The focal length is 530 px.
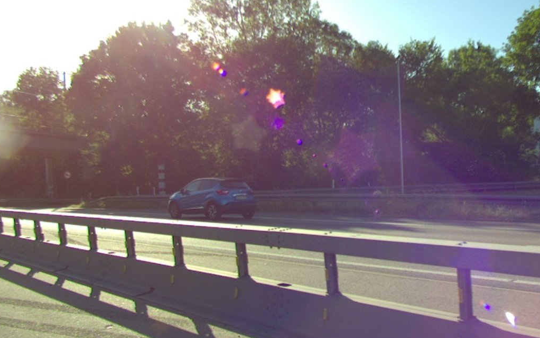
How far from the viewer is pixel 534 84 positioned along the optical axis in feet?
130

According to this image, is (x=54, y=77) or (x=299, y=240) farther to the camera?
(x=54, y=77)

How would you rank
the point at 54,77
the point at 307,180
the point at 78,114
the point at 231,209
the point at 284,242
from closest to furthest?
the point at 284,242, the point at 231,209, the point at 307,180, the point at 78,114, the point at 54,77

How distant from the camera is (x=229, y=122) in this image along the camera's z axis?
153ft

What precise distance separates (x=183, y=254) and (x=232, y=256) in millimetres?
1188

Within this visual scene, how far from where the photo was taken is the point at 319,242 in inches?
437

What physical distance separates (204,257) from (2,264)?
165 inches

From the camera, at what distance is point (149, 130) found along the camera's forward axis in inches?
1945

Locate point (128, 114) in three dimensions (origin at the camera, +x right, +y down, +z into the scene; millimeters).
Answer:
(-12212, -4628, 49058)

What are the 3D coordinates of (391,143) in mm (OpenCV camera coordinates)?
(10269, -2144, 43735)

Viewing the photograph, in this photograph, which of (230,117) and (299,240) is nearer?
(299,240)

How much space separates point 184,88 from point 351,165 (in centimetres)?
1693

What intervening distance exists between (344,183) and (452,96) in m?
14.7

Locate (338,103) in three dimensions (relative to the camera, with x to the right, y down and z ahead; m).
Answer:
(5.60, -5.12, 42.30)

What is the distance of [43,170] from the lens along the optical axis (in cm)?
7766

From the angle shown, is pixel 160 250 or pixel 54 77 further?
pixel 54 77

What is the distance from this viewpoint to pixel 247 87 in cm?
5056

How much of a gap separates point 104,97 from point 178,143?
750 cm

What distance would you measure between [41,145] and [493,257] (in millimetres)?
54505

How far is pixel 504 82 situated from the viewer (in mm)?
43612

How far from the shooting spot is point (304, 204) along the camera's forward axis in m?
23.2

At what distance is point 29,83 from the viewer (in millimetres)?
81966

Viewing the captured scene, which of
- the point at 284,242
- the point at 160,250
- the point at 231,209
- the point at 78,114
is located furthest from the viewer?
the point at 78,114
